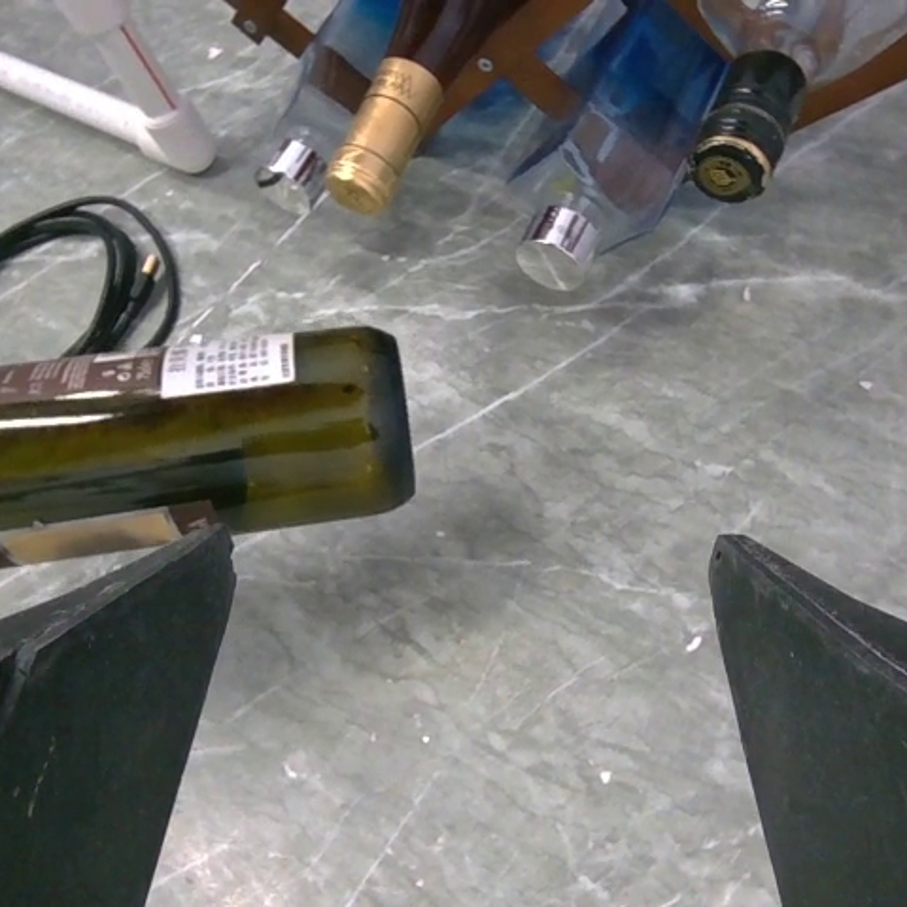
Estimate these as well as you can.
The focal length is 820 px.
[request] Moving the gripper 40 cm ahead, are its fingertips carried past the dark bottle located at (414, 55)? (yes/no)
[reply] Yes
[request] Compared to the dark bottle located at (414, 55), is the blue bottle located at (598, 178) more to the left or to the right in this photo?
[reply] Right
